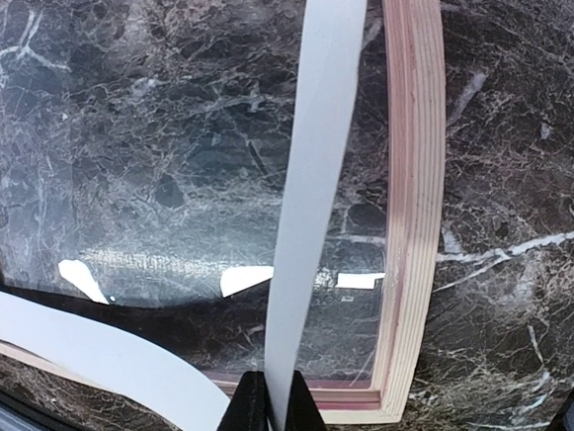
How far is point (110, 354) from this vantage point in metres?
0.197

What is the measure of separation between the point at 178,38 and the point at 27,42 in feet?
0.357

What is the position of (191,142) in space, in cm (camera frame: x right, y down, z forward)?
(-4.5, -3.5, 15.4)

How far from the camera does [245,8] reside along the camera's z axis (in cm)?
13.2

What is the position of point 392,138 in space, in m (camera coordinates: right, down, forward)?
(0.046, -0.033, 0.141)

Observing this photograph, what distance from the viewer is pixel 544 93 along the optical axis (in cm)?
12.6

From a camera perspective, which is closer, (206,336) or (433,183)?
(433,183)

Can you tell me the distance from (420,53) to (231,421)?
135 mm

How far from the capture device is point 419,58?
0.115m

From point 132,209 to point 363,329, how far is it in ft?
0.458

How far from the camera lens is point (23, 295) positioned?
0.201 metres

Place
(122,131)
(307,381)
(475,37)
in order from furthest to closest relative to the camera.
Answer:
1. (307,381)
2. (122,131)
3. (475,37)

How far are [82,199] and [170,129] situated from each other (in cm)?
7.1

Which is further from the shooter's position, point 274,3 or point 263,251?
point 263,251

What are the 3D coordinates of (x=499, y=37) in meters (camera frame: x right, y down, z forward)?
(0.101, -0.082, 0.122)

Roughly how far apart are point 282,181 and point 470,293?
0.383 feet

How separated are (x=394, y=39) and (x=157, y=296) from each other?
0.181m

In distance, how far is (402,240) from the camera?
0.149 metres

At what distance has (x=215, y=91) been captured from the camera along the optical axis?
0.478ft

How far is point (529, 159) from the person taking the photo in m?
0.137

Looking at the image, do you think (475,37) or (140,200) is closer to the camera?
(475,37)

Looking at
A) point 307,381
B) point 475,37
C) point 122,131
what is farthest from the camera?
point 307,381

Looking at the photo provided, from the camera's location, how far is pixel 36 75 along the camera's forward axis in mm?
151
